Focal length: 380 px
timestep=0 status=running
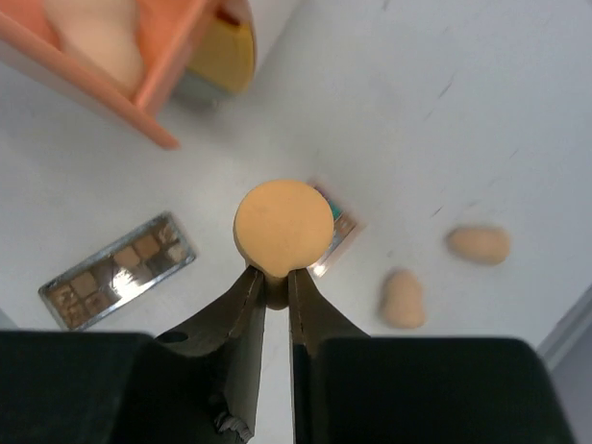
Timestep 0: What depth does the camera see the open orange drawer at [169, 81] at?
6.9 inches
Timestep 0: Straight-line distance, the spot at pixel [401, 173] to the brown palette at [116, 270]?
11.7 inches
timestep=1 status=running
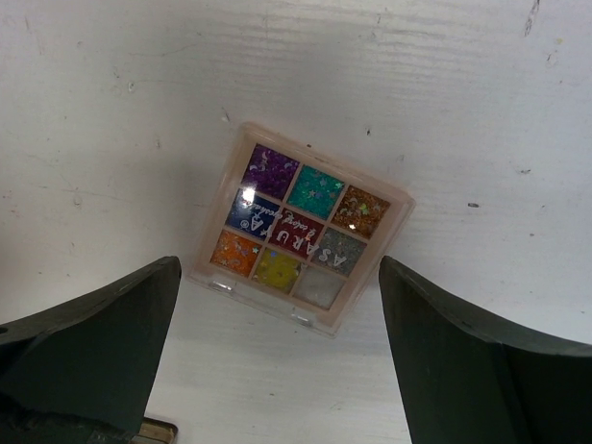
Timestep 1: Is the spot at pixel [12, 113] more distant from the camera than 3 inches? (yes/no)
yes
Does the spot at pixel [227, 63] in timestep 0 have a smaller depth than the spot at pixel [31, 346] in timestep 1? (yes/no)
no
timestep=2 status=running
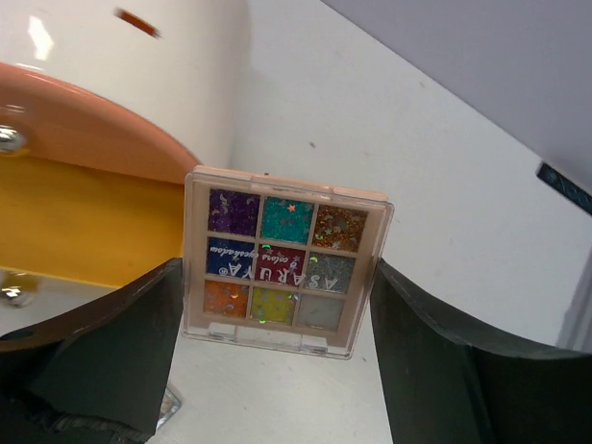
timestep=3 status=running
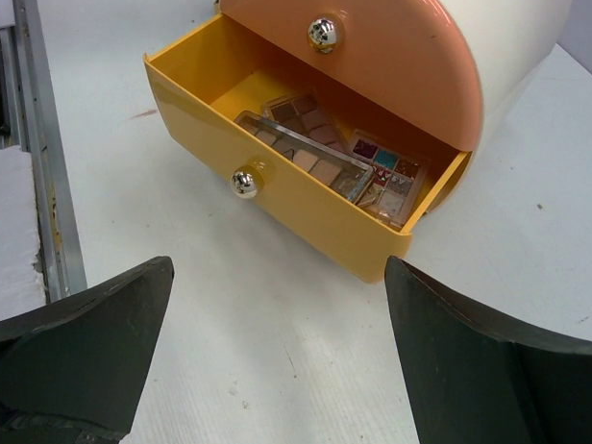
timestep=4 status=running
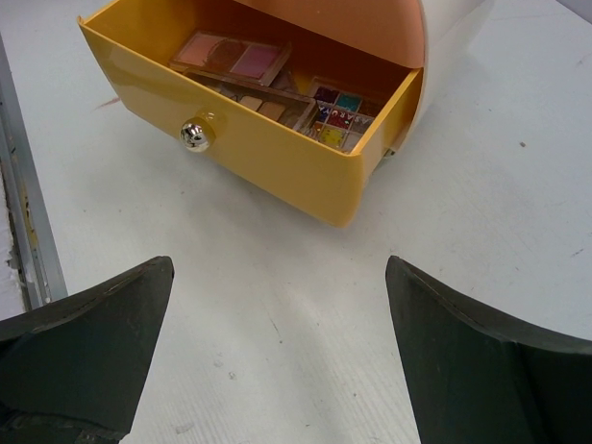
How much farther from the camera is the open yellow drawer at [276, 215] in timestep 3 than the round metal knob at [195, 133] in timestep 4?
1.7 inches
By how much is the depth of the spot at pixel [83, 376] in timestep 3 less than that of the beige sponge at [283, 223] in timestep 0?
1.7 inches
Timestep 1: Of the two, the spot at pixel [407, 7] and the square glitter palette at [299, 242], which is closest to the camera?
the spot at pixel [407, 7]
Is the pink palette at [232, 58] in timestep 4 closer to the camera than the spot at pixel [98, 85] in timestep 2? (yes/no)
no
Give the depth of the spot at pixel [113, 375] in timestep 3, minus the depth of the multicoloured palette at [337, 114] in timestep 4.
-7.5 inches
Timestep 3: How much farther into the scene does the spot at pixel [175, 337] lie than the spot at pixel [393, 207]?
1.9 inches
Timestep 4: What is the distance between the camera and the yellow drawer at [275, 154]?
9.0 inches
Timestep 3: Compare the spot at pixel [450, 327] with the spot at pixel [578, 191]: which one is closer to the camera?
the spot at pixel [450, 327]
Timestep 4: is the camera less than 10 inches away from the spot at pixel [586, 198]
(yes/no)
no
